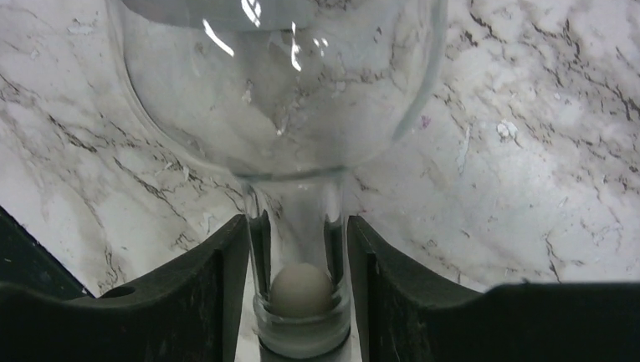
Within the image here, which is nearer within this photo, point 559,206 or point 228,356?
point 228,356

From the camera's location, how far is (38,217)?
19.6 cm

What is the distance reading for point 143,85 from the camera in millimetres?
166

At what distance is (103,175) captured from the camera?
0.600 ft

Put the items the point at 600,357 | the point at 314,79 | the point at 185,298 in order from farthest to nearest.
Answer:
1. the point at 314,79
2. the point at 185,298
3. the point at 600,357

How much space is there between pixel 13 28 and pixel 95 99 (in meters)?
0.053

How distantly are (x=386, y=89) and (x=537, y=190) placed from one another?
2.91 inches

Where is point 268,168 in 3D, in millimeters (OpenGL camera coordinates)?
(-23, 6, -163)

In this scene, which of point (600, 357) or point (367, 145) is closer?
point (600, 357)

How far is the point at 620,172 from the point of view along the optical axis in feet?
0.466

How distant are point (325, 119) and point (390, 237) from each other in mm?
60

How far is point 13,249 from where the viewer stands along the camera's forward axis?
20.6 cm

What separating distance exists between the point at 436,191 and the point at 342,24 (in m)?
0.079

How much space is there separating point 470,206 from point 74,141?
7.63 inches

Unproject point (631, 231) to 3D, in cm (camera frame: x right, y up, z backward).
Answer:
(12.5, -2.1, -14.7)

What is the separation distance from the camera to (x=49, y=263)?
0.204 metres

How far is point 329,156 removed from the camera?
0.520ft

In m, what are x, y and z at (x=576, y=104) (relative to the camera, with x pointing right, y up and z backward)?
(0.098, 0.029, -0.139)

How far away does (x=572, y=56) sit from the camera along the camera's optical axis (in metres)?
0.135

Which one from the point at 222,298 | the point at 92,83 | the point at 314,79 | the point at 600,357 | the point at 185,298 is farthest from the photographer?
the point at 92,83

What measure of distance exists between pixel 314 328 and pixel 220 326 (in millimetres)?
49

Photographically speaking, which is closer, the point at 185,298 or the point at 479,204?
the point at 185,298

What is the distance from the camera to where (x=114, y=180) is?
0.598ft
